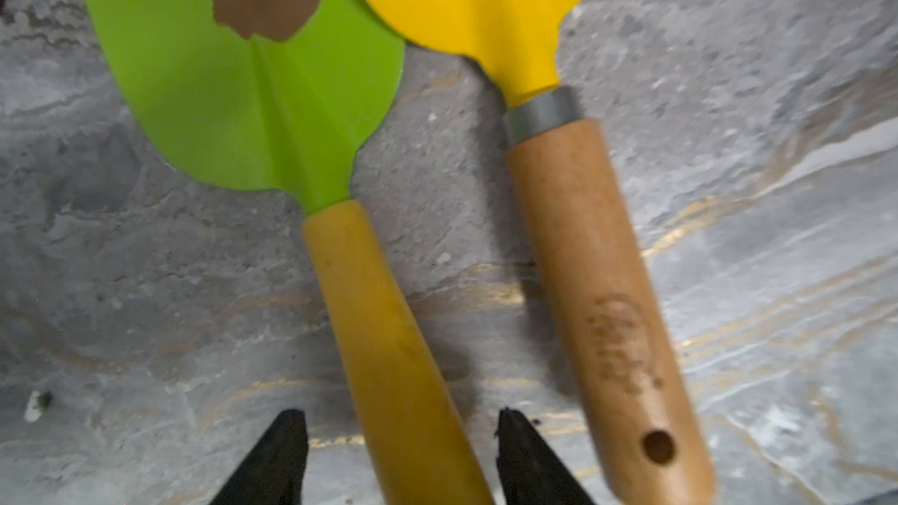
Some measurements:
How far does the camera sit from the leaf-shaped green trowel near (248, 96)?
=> 0.101 meters
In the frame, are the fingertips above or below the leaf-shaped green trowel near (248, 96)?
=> Below
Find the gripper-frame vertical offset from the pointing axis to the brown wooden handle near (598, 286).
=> Up 0.039 meters
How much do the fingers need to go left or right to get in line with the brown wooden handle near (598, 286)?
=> Right 0.042 meters
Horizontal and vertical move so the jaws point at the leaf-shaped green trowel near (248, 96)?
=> Left 0.042 meters, then up 0.071 meters
